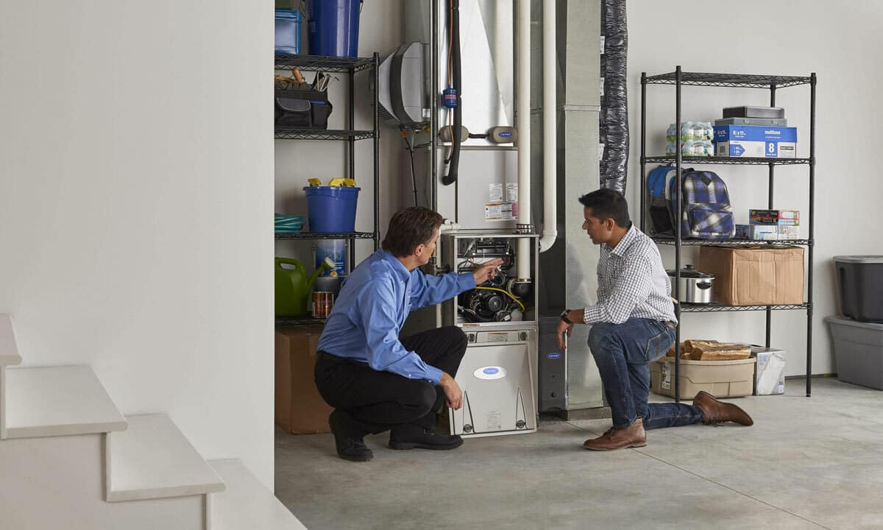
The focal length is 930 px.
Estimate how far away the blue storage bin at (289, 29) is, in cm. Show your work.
Opposite edges: (288, 9), (287, 54)
Actual size ≈ 25.2 cm
Size in the image = √((288 − 287)² + (54 − 9)²) = 45 px
Distance = focal length × actual size / size in the image = 930 × 25.2 / 45 = 520.8 cm
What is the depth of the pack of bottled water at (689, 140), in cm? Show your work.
Opposite edges: (665, 138), (714, 138)
Actual size ≈ 31.9 cm
Size in the image = 714 − 665 = 49 px
Distance = focal length × actual size / size in the image = 930 × 31.9 / 49 = 605.4 cm
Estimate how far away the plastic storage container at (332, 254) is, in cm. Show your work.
Opposite edges: (338, 239), (338, 276)
Actual size ≈ 22.7 cm
Size in the image = 276 − 239 = 37 px
Distance = focal length × actual size / size in the image = 930 × 22.7 / 37 = 570.6 cm
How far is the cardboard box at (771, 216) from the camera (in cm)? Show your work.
Opposite edges: (748, 216), (799, 218)
Actual size ≈ 34.5 cm
Size in the image = √((799 − 748)² + (218 − 216)²) = 51 px
Distance = focal length × actual size / size in the image = 930 × 34.5 / 51 = 629.1 cm
